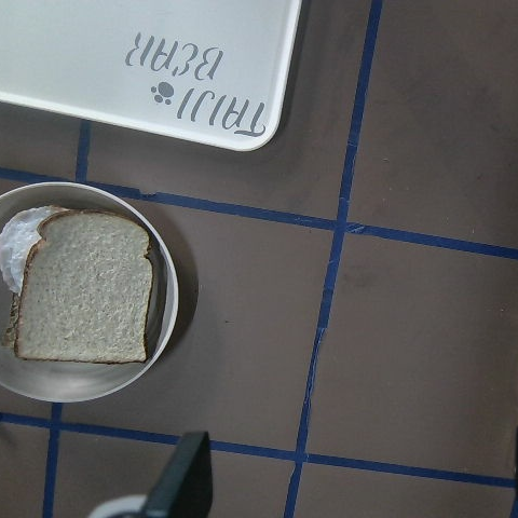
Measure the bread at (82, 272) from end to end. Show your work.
True size ≈ 13.8 cm
Edge pixels: (78, 360), (86, 210)
Size in the image = √((86 − 78)² + (360 − 210)²) = 150 px
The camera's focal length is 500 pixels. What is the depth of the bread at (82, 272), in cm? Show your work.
Distance = focal length × true size / size in the image = 500 × 13.8 / 150 = 46.0 cm
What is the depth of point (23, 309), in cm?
44.5
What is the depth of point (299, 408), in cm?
50.1
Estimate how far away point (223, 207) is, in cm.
47.0
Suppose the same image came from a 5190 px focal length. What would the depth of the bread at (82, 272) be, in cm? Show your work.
Distance = focal length × true size / size in the image = 5190 × 13.8 / 150 = 477.5 cm
